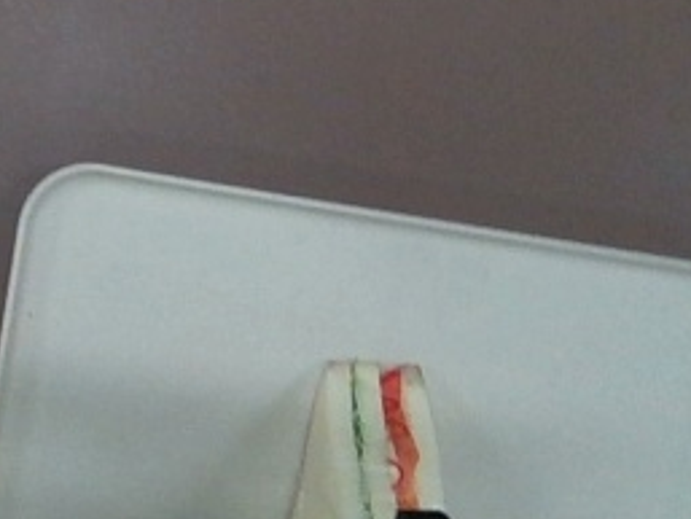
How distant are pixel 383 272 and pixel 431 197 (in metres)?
0.044

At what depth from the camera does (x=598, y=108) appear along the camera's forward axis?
544 millimetres

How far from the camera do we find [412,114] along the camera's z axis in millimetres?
522

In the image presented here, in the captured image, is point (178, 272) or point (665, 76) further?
point (665, 76)

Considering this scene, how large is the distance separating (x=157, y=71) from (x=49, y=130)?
0.059m

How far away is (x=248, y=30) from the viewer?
0.499 meters

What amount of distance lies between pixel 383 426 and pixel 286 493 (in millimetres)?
62

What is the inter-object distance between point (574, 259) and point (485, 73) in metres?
0.103

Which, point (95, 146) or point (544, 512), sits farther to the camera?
point (544, 512)

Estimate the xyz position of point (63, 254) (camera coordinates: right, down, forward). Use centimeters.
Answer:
(-13.4, -0.2, 48.3)

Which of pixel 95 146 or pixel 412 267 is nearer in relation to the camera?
pixel 95 146

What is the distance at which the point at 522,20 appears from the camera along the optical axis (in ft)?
1.743

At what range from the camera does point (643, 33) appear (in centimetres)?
54.7

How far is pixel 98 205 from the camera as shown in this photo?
19.12 inches

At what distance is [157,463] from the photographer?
505 mm

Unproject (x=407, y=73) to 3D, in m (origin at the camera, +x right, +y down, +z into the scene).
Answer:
(0.029, -0.092, 0.519)

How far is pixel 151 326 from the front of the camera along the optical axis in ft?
1.633

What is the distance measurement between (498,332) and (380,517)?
120mm

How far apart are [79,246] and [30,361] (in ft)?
0.196

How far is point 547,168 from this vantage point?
540 millimetres

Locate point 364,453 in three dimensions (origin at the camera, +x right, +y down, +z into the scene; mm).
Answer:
(7, 88, 494)
